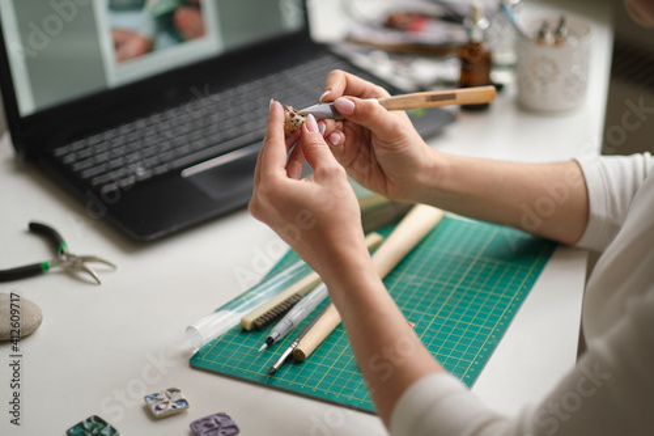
Prompt: What length does the green cutting mat have? [cm]
Response: 32.8

Prompt: How wide does the white cup measure? [cm]
Response: 7.8

Prompt: As seen in the photo, which lies farther from the camera: the laptop keyboard or the clear plastic tube?
Response: laptop keyboard

Prompt: What's the depth to the green cutting mat? [cm]
Response: 104.8

